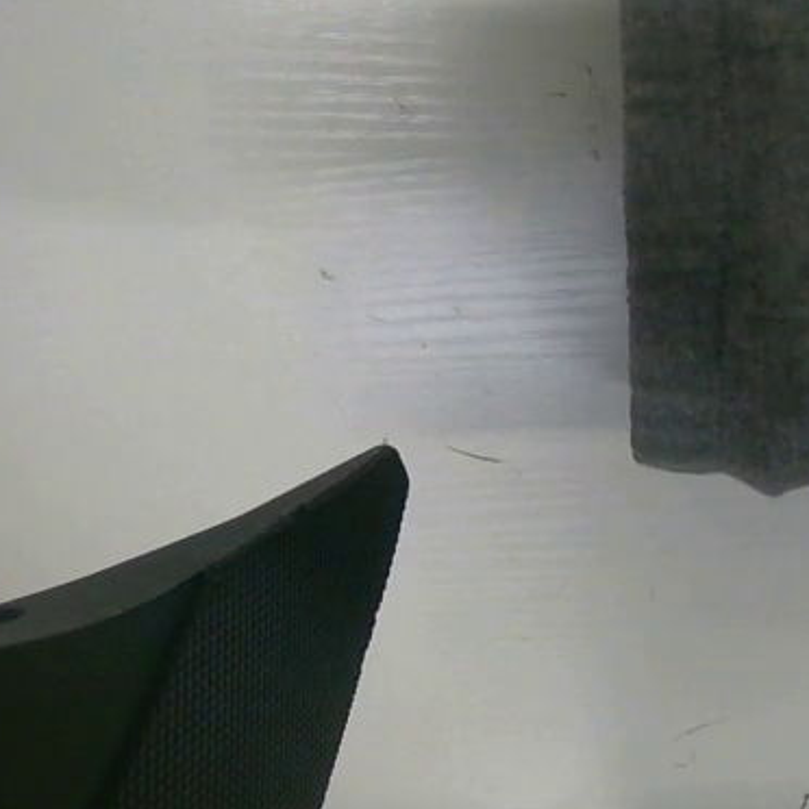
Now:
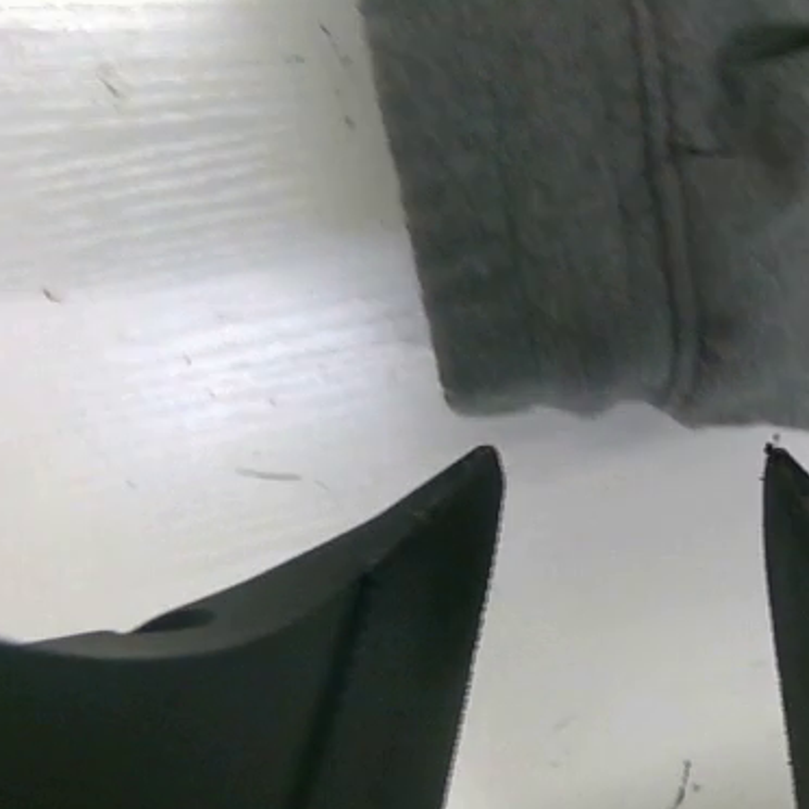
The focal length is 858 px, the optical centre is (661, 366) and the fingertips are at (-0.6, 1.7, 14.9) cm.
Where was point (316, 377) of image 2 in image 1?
[530, 378]
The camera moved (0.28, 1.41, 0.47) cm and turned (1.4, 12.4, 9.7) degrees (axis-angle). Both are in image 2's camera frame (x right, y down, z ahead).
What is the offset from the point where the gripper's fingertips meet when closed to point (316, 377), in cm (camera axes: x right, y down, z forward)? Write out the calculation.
In image 1: (530, 378)
Lens distortion: small
Corrected for the turn = (530, 378) rotated by (-1.4, -12.4, -9.7) degrees = (337, 440)
Shift in y = 440 - 377 = 63 px
Pixels from centre = 440 - 366 = 74 px
Depth = (focal length * move down - pixels from centre * move ahead) / shift = (858 * 1.41 - 74 * 0.47) / 63 = (1209.78 - 34.78) / 63 = 1175 / 63 = 18.7 cm
Right of the camera = (x - centre x) * depth / focal length = (316 - 661) * 18.7 / 858 = -7.5 cm
Down from the camera = (y - centre y) * depth / focal length = (377 - 366) * 18.7 / 858 = 0.2 cm
From the fingertips = (right, down, depth) - fingertips = (-7.5, 0.2, 18.7) - (-0.6, 1.7, 14.9) = (-6.9, -1.5, 3.8) cm
Between the fingers? no
